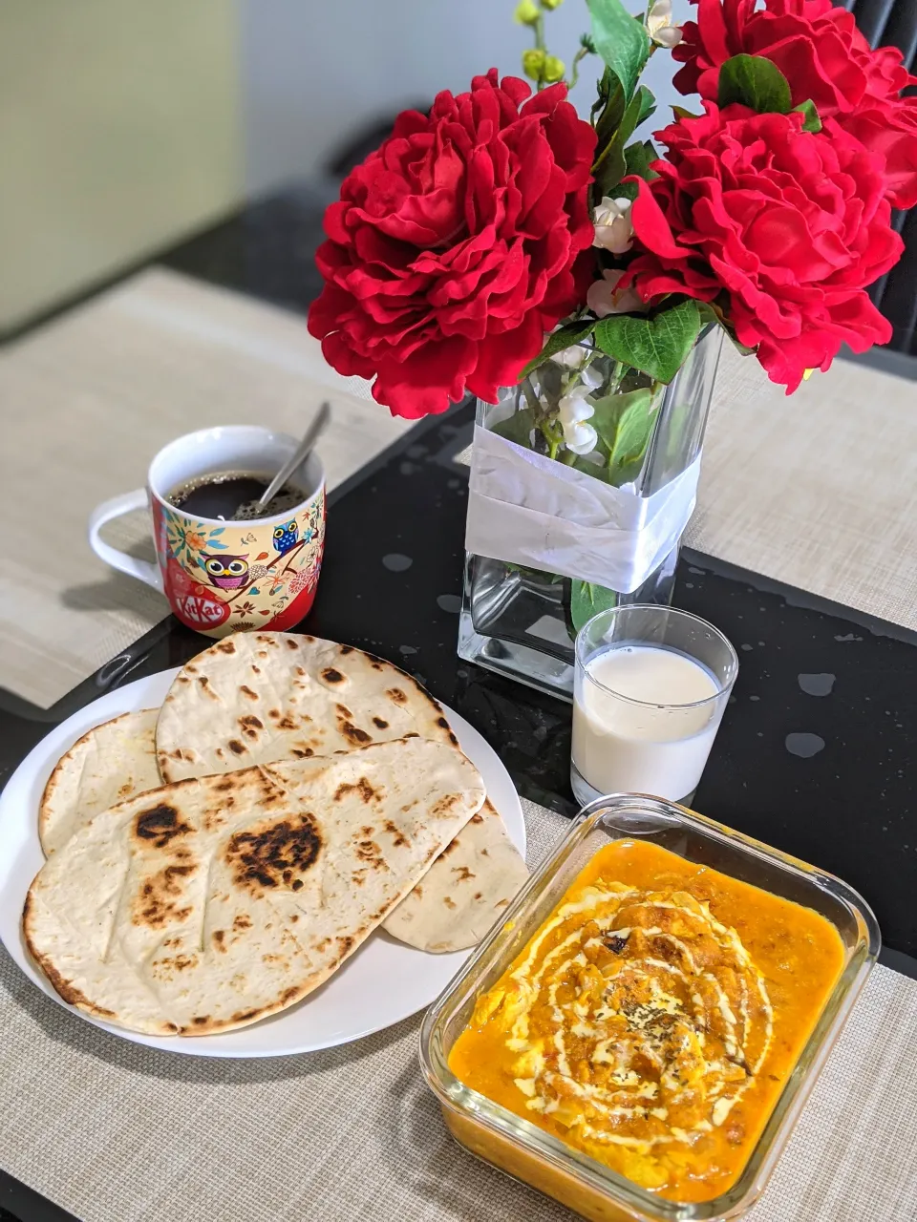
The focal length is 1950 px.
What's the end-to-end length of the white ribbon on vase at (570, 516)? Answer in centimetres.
10.1 centimetres.
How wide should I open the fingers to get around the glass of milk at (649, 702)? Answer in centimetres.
7.1 centimetres.
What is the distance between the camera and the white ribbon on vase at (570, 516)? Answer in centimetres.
92.0 centimetres.
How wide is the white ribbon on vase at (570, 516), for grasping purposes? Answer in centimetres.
4.9 centimetres.
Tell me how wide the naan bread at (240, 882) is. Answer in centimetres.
10.6 centimetres.
